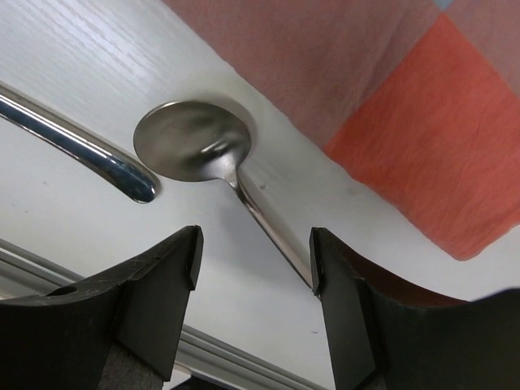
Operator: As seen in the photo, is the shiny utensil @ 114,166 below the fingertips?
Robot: No.
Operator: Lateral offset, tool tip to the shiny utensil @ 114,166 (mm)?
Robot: Looks like 70 mm left.
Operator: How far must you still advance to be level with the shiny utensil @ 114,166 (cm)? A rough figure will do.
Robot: Close to 3 cm.
